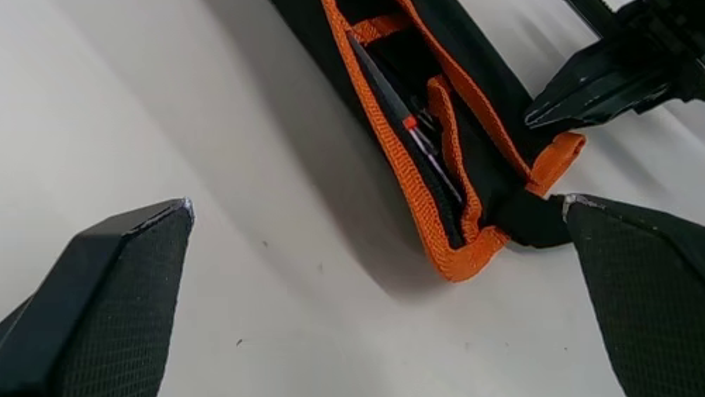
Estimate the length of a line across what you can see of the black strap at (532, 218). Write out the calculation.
Actual size ≈ 1.9 cm
Endpoints: (528, 246), (537, 196)
Size in pixels = √((537 - 528)² + (246 - 196)²) = 51 px
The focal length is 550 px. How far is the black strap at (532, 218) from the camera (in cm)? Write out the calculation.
Depth = focal length · actual size / size in pixels = 550 · 1.9 / 51 = 20.5 cm
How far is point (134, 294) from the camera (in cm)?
7.5
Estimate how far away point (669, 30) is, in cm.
24.5
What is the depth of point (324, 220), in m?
0.17
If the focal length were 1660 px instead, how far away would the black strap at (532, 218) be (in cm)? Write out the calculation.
Depth = focal length · actual size / size in pixels = 1660 · 1.9 / 51 = 61.8 cm
